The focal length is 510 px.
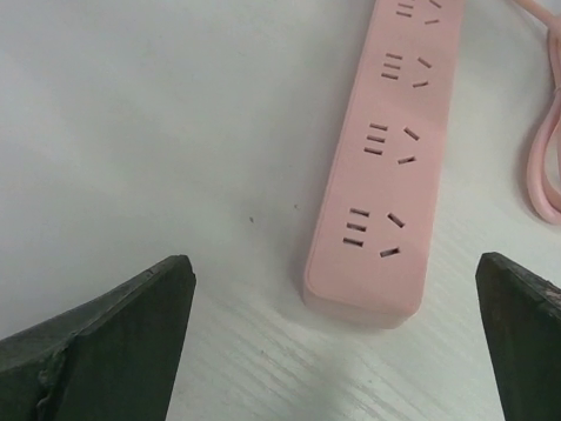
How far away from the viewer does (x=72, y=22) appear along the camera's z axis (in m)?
0.24

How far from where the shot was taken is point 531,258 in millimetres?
236

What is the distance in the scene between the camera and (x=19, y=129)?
0.693 feet

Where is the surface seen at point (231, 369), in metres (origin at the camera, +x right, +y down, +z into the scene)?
(-0.017, 0.058, 0.189)

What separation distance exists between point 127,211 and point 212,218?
32 mm

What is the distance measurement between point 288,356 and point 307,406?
0.02 meters

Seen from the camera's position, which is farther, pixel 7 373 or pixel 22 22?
pixel 22 22

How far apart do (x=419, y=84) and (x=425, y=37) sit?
3.0 cm

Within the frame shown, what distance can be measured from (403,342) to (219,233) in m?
0.09

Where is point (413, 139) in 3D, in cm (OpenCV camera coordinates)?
(5.7, -3.0, 21.0)

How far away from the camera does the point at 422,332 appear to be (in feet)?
0.69

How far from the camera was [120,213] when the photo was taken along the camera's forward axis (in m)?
0.20

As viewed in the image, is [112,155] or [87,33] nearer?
[112,155]

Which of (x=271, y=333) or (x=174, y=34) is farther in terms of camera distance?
(x=174, y=34)

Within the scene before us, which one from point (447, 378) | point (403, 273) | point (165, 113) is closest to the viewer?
point (403, 273)

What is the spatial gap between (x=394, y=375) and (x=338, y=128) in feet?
0.38

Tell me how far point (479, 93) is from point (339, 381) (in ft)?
0.58

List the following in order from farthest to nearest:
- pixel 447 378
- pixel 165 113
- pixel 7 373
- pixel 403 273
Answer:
pixel 165 113, pixel 447 378, pixel 403 273, pixel 7 373

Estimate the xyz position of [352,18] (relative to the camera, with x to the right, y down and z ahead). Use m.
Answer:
(0.040, -0.106, 0.275)

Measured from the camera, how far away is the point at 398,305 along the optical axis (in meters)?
0.18

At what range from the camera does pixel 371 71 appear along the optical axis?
0.23 m

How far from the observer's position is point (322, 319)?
0.668 ft

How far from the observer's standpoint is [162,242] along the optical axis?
20.4 centimetres
